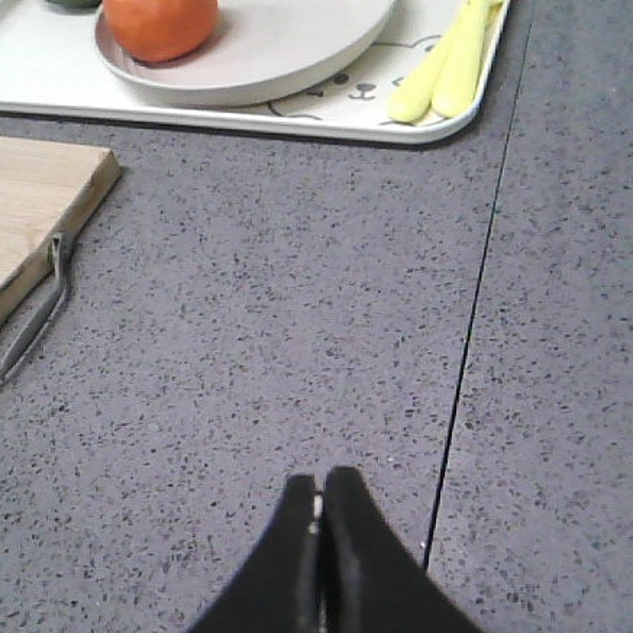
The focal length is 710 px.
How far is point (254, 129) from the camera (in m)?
0.41
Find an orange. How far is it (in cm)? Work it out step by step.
Location: (157, 29)
Edges: (112, 31), (210, 31)
Size in pixels = 210 − 112 = 98 px
Real size ≈ 6.1 cm
Distance = focal length × real size / size in pixels = 710 × 6.1 / 98 = 44.2 cm
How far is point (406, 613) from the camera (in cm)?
7.4
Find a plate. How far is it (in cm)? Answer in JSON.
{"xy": [270, 49], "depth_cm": 47.0}
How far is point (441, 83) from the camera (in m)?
0.41
